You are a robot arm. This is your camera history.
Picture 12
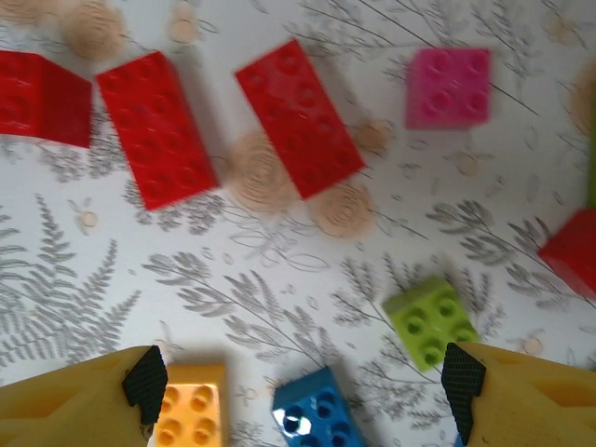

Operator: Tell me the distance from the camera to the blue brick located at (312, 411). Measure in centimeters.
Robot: Approximately 16.8 centimeters.
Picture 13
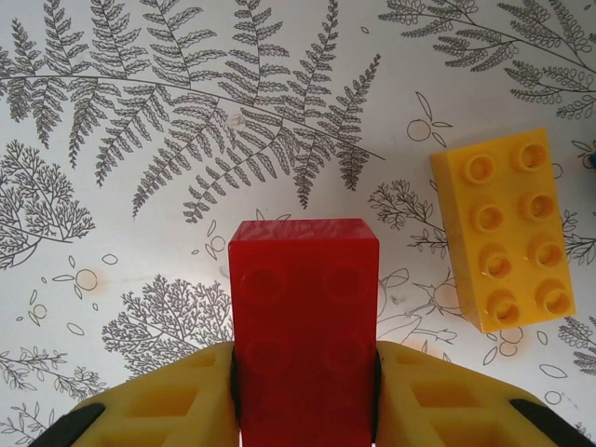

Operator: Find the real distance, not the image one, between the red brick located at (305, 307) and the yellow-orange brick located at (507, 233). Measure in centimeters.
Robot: Approximately 7.7 centimeters.
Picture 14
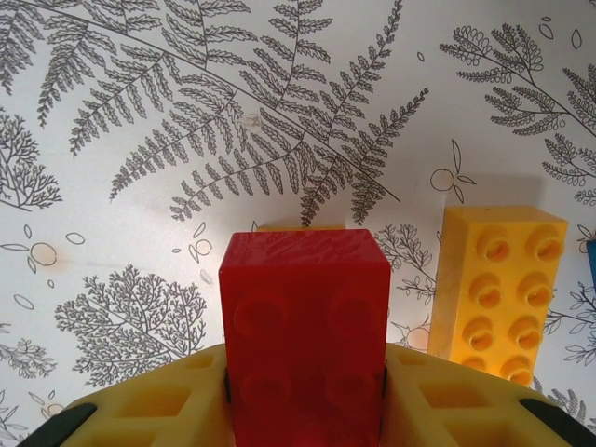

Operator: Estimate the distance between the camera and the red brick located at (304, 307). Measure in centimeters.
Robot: Approximately 7.5 centimeters.
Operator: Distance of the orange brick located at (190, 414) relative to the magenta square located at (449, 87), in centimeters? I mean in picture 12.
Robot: Approximately 18.7 centimeters.
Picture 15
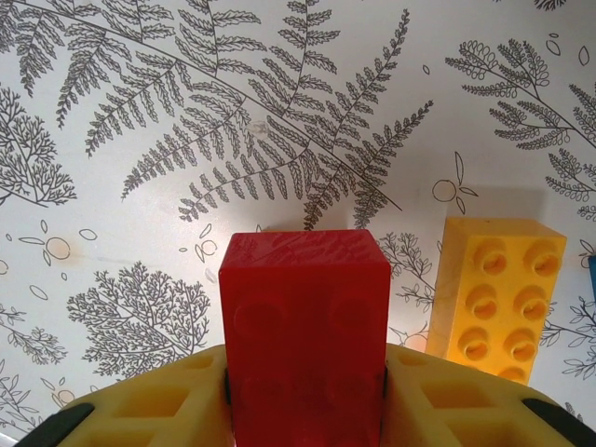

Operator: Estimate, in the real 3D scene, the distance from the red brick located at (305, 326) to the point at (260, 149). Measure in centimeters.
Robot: Approximately 6.8 centimeters.
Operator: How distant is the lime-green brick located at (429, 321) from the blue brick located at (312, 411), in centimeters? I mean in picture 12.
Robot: Approximately 6.8 centimeters.
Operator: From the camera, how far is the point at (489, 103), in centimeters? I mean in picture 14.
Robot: Approximately 11.8 centimeters.
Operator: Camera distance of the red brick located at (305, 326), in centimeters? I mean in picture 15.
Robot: Approximately 7.6 centimeters.
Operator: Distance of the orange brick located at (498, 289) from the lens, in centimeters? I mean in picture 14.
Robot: Approximately 11.3 centimeters.
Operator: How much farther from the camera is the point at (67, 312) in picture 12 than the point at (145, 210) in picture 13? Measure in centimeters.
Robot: 4.1 centimeters.
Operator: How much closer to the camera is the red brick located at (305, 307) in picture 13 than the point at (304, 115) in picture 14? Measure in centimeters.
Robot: 3.8 centimeters.
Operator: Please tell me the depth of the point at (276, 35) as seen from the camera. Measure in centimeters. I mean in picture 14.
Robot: Approximately 11.0 centimeters.
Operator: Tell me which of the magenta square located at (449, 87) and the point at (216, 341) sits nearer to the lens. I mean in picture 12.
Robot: The magenta square located at (449, 87).
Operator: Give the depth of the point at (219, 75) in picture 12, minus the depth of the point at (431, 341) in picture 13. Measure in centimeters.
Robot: 3.0 centimeters.
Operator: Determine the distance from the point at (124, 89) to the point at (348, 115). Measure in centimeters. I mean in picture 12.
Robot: Approximately 10.1 centimeters.
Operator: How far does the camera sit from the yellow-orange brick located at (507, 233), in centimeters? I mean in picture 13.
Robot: Approximately 11.7 centimeters.
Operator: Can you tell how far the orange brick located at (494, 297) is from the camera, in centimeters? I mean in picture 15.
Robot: Approximately 11.6 centimeters.
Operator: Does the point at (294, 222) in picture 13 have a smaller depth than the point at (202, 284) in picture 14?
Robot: Yes.
